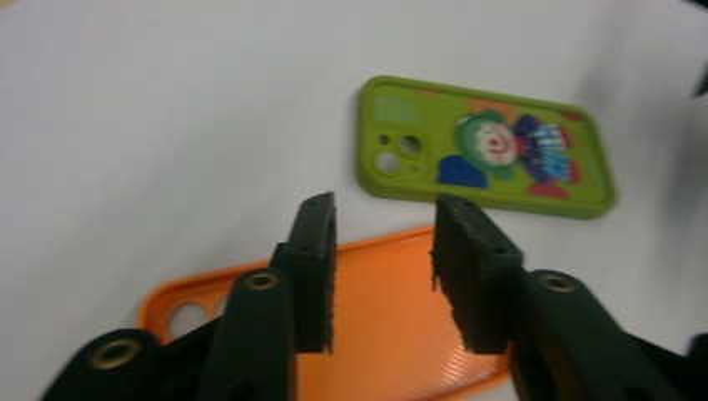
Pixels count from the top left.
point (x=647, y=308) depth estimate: 0.192 metres
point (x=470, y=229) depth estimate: 0.085 metres
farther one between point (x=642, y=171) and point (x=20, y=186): Point (x=642, y=171)
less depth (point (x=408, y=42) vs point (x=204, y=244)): Point (x=204, y=244)
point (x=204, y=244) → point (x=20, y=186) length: 0.086 metres
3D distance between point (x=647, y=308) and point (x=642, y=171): 0.092 metres
